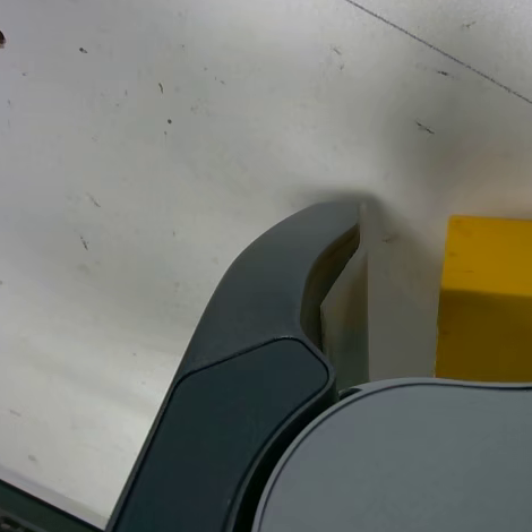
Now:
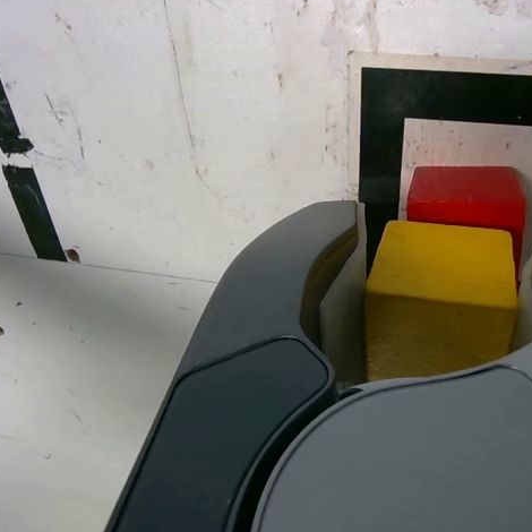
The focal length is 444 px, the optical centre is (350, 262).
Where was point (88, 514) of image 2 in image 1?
[12, 378]
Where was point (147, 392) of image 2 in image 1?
[231, 238]
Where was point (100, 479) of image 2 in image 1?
[57, 340]
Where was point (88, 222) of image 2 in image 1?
out of view
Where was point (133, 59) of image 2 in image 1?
out of view
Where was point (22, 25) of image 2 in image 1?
out of view
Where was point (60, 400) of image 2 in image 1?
[42, 199]
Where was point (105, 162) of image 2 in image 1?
out of view
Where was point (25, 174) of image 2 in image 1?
out of view
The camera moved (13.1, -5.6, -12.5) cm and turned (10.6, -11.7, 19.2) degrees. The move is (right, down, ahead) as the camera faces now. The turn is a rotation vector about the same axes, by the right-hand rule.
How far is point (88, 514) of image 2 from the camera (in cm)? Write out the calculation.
Same point in image 1: (12, 378)
Lens distortion: too large to triangulate
Depth: about 39.3 cm
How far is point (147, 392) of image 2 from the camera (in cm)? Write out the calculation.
Same point in image 1: (231, 238)
Lens distortion: small
Corrected for the turn = (231, 238) rotated by (-10.6, 11.7, -19.2) degrees = (334, 344)
Shift in x = 334 - 147 = 187 px
Pixels from centre = 334 - 350 = -16 px
Depth = (focal length * move right - pixels from centre * move ahead) / shift = (444 * 13.1 - (-16) * (-12.5)) / 187 = (5816.4 - 200) / 187 = 5616.4 / 187 = 30.0 cm
